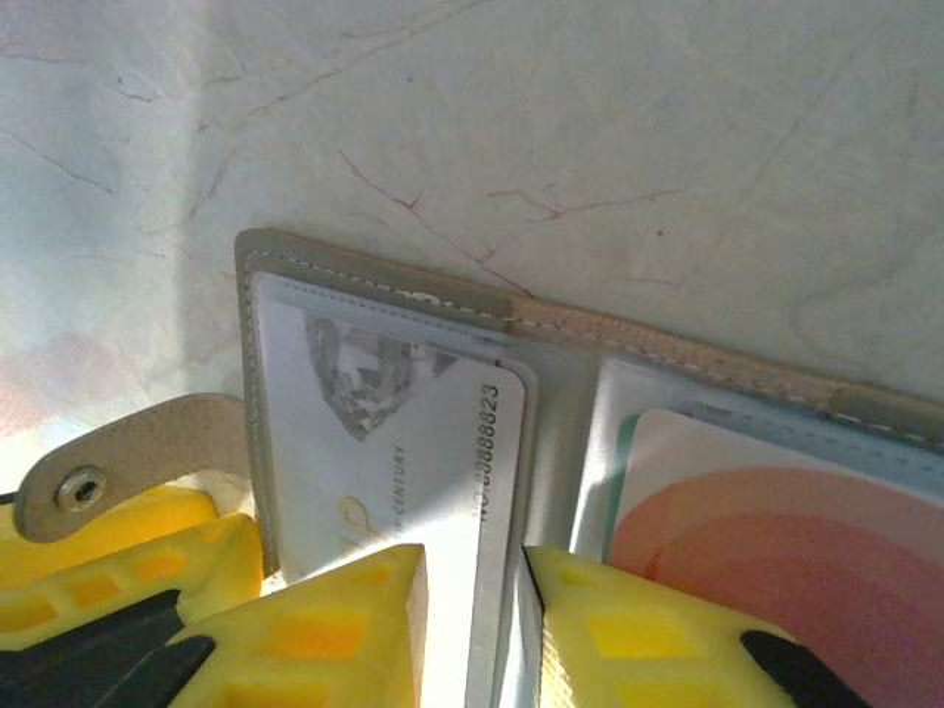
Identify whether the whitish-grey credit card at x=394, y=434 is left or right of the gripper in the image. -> Left
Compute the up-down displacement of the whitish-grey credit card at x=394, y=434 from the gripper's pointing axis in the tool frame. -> Up: 1.4 cm
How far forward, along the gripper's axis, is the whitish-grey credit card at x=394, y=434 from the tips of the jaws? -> 1.8 cm
